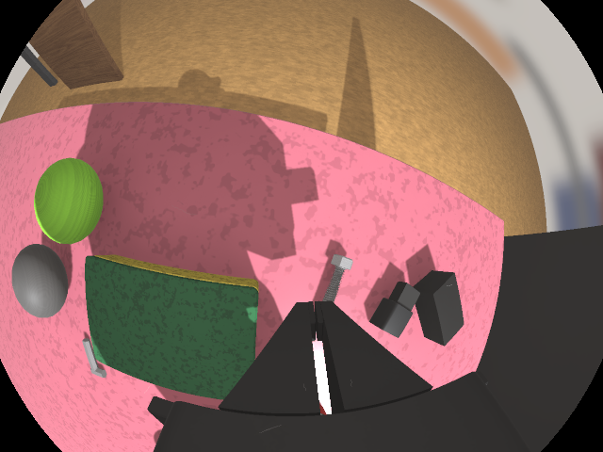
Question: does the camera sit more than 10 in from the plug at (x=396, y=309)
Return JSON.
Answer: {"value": false}

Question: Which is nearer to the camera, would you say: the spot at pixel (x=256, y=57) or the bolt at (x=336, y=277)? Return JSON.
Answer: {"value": "bolt at (x=336, y=277)"}

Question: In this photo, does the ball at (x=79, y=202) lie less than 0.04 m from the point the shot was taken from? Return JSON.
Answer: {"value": false}

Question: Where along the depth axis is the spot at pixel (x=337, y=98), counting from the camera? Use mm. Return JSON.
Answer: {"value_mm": 915}

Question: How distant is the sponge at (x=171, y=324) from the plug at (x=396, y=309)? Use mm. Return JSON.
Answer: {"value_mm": 132}

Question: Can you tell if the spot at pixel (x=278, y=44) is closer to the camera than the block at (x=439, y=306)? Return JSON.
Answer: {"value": false}

